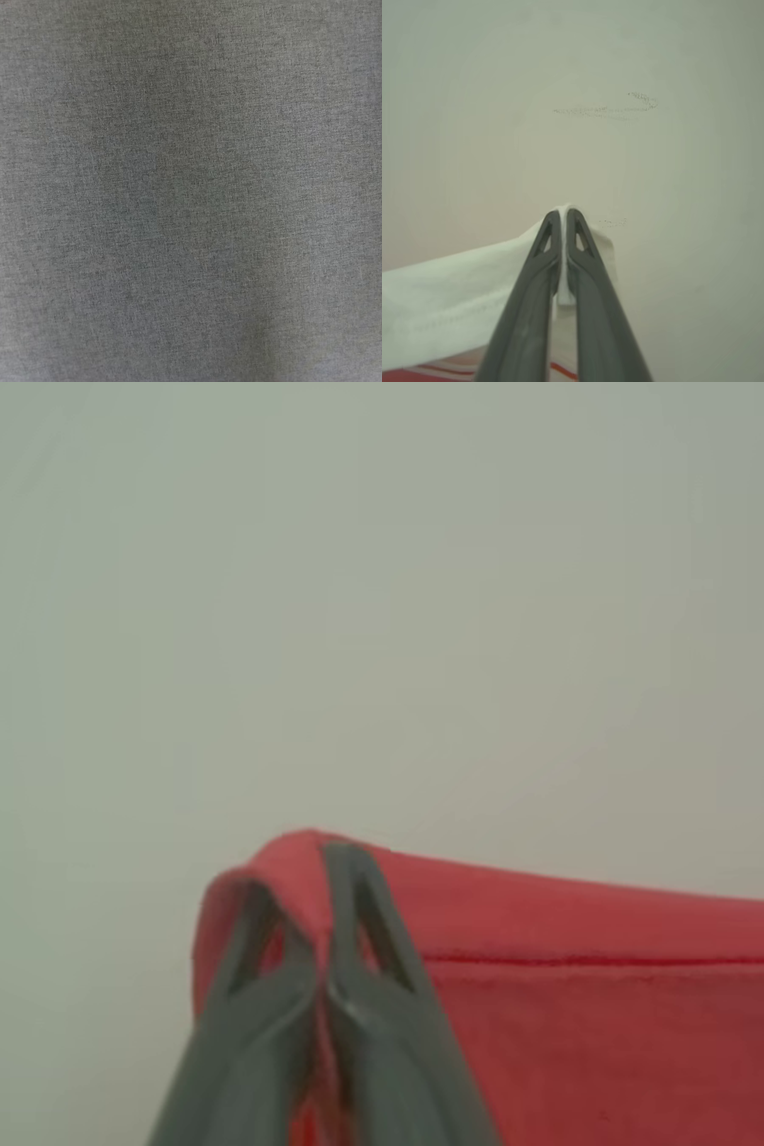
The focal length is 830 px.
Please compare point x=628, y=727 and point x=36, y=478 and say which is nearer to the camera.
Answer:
point x=36, y=478
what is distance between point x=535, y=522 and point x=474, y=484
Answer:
~2.4 cm
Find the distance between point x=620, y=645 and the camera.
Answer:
29.3 cm.
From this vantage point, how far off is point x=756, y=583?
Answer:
Somewhere near 31.3 cm.
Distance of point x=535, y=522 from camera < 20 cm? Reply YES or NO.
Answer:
NO
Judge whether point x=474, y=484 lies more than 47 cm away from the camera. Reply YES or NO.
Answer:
NO
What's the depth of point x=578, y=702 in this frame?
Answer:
Around 28.5 cm.
